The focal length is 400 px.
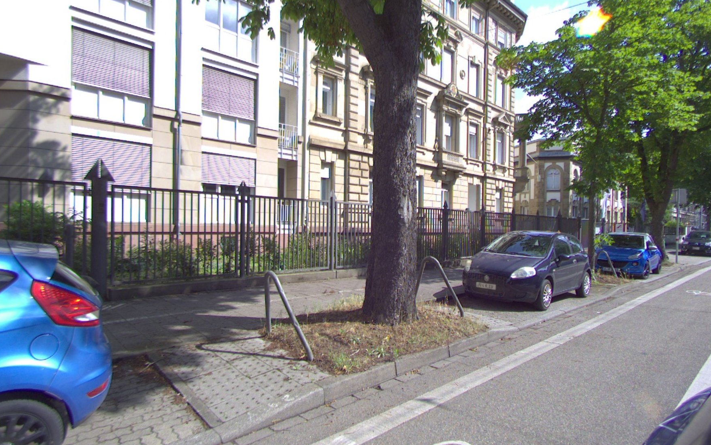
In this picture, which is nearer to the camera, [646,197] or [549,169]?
[646,197]

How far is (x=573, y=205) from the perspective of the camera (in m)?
38.3

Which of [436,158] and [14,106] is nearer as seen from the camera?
[14,106]

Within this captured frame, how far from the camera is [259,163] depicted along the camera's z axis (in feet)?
50.8

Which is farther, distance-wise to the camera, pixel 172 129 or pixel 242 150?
pixel 242 150

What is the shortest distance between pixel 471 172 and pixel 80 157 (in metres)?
21.0

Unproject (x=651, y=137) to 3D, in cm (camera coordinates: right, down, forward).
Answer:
(1445, -399, 1999)

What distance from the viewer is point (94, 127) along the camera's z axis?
11746 millimetres

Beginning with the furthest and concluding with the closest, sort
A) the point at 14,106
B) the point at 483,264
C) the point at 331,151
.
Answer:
the point at 331,151 > the point at 14,106 > the point at 483,264

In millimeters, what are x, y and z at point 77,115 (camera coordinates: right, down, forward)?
(-7958, -2932, 11396)

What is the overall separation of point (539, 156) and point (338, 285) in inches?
1385

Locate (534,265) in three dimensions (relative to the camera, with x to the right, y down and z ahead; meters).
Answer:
(3.38, 0.79, 7.69)

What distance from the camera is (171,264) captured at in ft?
26.1

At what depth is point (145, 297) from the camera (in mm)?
7180

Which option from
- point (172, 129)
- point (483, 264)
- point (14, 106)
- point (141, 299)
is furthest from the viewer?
point (172, 129)

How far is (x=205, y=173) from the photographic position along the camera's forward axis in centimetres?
1407

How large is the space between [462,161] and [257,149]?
13.7 m

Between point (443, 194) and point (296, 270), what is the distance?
52.5ft

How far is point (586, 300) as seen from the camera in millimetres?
8929

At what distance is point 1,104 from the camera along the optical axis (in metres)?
10.6

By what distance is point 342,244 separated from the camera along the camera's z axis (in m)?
11.1

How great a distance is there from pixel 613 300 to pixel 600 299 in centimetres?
25

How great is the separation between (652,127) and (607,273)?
29.3ft
